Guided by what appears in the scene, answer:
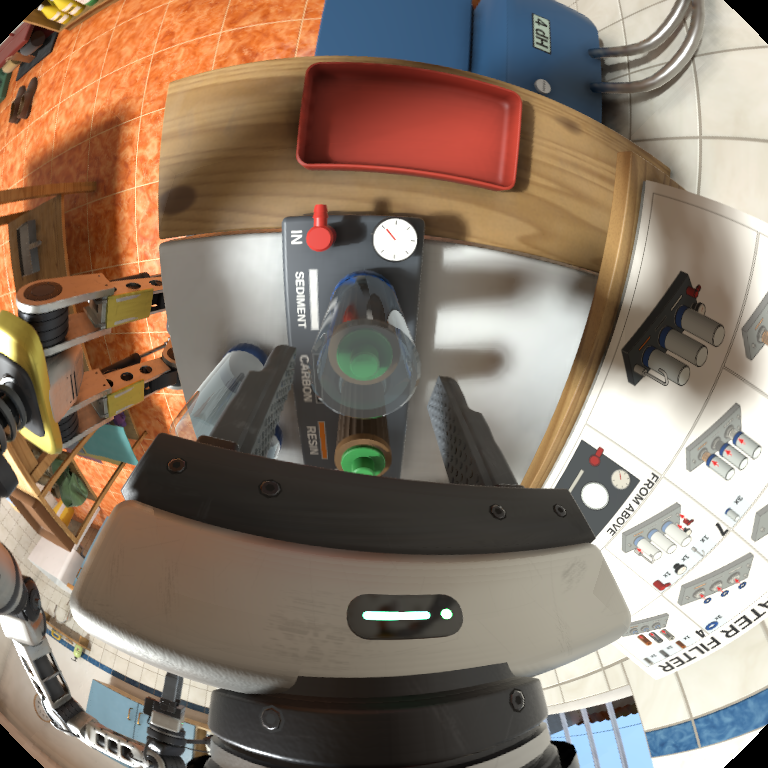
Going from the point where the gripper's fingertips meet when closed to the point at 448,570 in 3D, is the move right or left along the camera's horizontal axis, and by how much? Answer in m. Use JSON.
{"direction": "right", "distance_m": 0.021}

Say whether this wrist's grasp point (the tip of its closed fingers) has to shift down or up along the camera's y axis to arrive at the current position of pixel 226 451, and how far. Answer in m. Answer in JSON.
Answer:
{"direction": "down", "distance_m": 0.017}

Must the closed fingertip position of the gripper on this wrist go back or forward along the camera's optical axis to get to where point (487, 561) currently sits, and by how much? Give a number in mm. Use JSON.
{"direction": "back", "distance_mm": 101}

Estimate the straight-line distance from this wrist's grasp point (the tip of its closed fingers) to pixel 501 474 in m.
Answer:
0.082

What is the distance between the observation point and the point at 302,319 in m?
0.286

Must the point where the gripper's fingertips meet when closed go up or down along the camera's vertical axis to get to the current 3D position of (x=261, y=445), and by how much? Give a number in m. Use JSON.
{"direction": "down", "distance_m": 0.022}

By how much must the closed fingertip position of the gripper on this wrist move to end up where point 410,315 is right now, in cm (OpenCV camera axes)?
(3.5, -6.3, 13.9)

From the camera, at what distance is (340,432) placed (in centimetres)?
23.0

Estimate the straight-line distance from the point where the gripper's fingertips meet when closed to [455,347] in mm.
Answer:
216

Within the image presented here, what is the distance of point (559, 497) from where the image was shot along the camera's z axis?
0.238 feet

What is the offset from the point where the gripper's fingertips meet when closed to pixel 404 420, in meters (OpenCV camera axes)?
(0.033, 0.045, 0.202)

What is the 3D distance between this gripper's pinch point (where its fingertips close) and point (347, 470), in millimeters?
95

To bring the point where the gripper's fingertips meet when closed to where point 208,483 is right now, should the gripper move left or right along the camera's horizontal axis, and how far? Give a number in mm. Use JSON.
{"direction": "left", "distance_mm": 25}

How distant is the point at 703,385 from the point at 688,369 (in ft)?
0.057

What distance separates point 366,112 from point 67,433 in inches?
30.29

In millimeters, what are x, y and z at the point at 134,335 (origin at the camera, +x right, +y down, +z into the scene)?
(-1194, -232, 1129)

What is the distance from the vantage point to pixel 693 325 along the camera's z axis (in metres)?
0.136

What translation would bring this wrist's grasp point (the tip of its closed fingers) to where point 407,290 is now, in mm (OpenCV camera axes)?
(31, -84, 126)

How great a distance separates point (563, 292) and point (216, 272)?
393 mm

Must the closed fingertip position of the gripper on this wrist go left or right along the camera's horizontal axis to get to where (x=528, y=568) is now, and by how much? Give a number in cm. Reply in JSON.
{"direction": "right", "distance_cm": 3.9}
